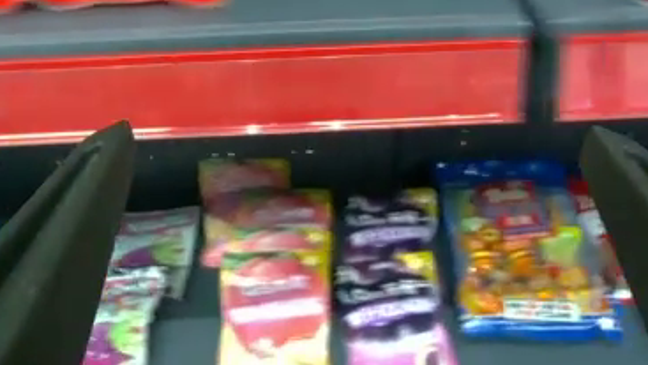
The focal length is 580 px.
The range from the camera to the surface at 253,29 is 0.27 m.
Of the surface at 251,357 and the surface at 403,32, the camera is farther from the surface at 251,357.
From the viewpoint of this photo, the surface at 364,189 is 0.73 m away.
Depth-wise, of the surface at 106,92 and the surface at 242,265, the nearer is the surface at 106,92.
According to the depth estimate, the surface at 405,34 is 0.27 m from the camera.
